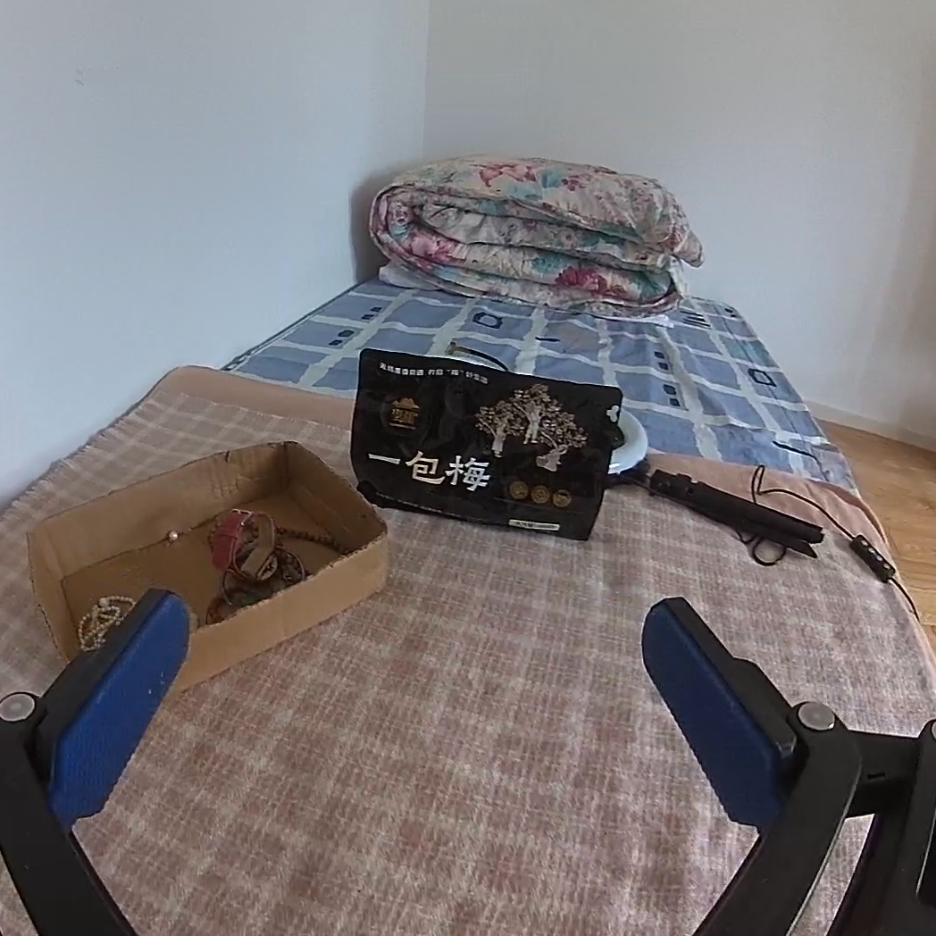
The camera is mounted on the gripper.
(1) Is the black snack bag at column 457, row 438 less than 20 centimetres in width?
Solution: Yep.
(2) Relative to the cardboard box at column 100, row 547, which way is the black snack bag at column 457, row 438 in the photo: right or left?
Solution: right
